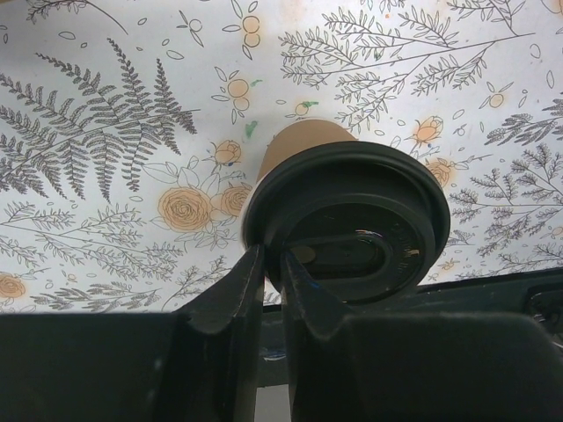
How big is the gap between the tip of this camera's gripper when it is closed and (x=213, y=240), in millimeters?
137

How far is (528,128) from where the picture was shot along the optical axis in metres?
0.242

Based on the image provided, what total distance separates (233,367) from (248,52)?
18.8 centimetres

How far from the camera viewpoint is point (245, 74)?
8.31 inches

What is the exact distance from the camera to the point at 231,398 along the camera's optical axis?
6.6 centimetres

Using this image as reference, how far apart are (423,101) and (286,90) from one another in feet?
0.302

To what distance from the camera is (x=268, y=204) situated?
0.466 feet

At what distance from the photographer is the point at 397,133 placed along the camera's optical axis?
0.781 ft

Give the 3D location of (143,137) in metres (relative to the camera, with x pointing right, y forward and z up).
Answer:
(-0.087, 0.228, 0.051)

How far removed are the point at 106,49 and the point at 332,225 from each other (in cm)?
16.9

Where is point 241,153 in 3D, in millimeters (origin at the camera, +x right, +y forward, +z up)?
(-23, 239, 42)

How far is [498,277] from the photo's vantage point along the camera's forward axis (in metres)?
0.324

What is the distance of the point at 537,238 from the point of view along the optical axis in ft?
0.984

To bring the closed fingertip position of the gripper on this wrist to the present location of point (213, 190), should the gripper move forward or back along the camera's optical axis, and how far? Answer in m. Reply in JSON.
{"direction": "forward", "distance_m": 0.104}

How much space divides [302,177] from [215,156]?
118 mm

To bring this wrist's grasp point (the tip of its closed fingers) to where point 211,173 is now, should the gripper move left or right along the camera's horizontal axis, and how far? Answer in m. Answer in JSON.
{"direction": "left", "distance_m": 0.043}

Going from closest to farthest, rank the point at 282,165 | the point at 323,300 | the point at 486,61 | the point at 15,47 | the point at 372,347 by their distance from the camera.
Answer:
1. the point at 372,347
2. the point at 323,300
3. the point at 282,165
4. the point at 15,47
5. the point at 486,61

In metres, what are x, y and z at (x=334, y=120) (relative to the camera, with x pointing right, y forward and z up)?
(0.040, 0.231, 0.062)

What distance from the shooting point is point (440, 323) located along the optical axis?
33 mm

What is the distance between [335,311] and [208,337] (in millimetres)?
45

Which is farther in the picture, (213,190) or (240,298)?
(213,190)

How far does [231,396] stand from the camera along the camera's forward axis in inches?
2.56

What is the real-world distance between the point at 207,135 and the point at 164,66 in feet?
0.160

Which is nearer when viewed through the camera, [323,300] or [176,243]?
[323,300]

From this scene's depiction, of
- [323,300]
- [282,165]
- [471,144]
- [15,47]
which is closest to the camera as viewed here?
[323,300]

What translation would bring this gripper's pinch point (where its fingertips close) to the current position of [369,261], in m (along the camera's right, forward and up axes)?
(0.043, 0.001, -0.003)

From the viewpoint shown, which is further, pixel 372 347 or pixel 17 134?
pixel 17 134
